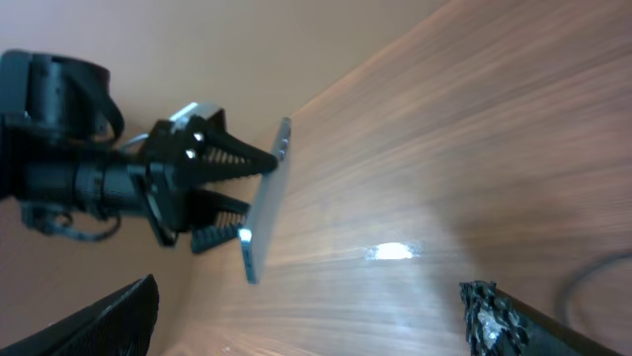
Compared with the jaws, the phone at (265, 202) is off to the left.
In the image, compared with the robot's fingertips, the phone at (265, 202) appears higher.
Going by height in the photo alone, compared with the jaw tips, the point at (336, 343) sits lower.
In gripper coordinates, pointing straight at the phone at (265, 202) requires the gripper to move down.
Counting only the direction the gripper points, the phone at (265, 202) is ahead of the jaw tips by 14.3 centimeters.
